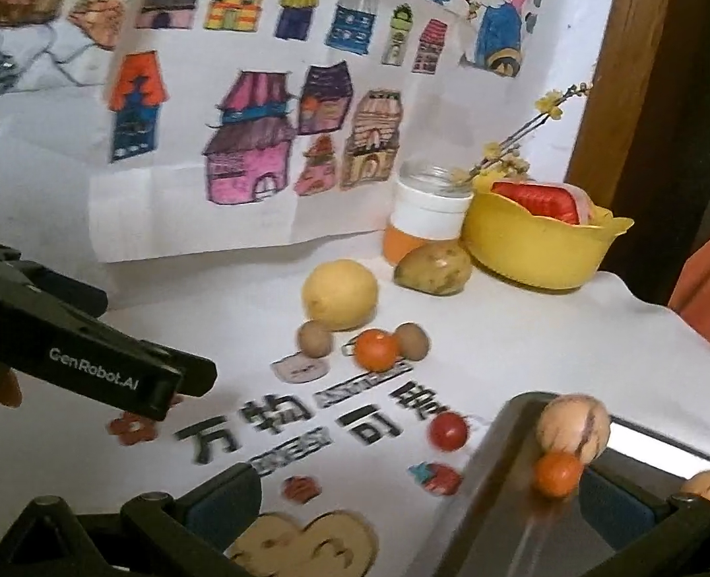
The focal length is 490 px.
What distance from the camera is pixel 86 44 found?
0.269m

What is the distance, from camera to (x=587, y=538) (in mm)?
225

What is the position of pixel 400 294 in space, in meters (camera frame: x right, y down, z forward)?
(0.044, 0.006, 0.476)

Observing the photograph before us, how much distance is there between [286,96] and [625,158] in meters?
0.460

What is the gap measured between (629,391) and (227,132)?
40.2 cm

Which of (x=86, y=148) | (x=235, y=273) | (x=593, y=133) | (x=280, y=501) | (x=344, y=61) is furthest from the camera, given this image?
(x=593, y=133)

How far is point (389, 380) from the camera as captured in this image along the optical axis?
34.5 cm

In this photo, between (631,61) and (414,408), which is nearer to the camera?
(414,408)

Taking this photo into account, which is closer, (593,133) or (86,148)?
(86,148)

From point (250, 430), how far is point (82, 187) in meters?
0.212

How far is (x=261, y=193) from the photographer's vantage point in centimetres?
41.1

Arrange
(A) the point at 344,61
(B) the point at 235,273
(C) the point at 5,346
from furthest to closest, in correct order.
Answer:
(B) the point at 235,273 > (A) the point at 344,61 > (C) the point at 5,346

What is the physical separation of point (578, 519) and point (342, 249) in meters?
0.357

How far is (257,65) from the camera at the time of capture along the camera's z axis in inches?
13.89

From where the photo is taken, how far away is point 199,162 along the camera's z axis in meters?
0.366

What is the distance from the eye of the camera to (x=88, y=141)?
303 millimetres

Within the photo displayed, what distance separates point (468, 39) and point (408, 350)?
35.7cm

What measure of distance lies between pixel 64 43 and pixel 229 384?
0.262m

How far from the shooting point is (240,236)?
0.413 meters

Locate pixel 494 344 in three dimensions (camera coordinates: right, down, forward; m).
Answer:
(0.121, 0.048, 0.416)

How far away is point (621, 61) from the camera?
1.799 ft

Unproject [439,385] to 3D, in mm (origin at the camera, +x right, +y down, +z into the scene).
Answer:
(61, 70, 349)

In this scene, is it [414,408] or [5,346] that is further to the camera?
[414,408]
